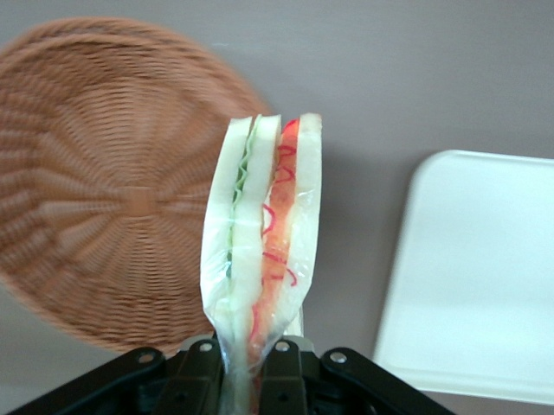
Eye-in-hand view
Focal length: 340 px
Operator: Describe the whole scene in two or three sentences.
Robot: A black gripper holds a wrapped sandwich, with white bread and green and orange-red fillings, upright in the middle of the view. Behind it, a round woven brown basket sits on the left and a white rectangular tray with rounded corners on the right. Both rest on a plain grey surface.
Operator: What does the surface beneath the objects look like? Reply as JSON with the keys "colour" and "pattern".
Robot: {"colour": "grey", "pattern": "plain"}
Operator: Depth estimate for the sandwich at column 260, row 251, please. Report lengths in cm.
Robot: The camera is separated from the sandwich at column 260, row 251 by 12.9 centimetres.
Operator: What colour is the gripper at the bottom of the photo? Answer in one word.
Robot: Black
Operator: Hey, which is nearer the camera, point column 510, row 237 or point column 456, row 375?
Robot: Weighing point column 510, row 237 against point column 456, row 375 for camera distance, the nearer is point column 510, row 237.
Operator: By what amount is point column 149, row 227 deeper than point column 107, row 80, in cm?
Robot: Behind point column 107, row 80, at a greater camera distance, sits point column 149, row 227, by 4.4 centimetres.
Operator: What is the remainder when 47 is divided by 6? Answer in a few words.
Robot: The remainder is 5
